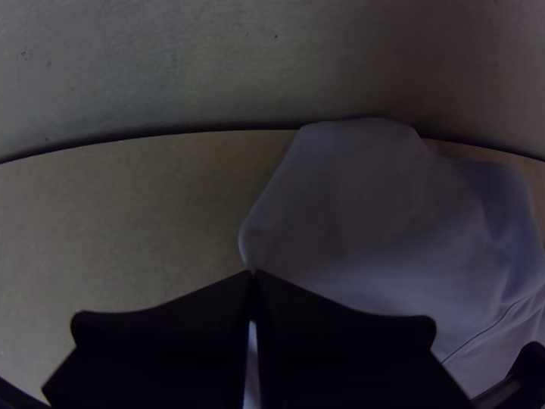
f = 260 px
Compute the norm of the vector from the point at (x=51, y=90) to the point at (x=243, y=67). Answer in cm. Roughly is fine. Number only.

12

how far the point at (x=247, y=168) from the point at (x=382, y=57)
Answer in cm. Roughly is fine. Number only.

10

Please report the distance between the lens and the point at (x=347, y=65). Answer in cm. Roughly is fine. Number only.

13

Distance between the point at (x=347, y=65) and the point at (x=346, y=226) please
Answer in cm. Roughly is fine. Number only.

9

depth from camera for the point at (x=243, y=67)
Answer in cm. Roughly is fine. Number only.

12

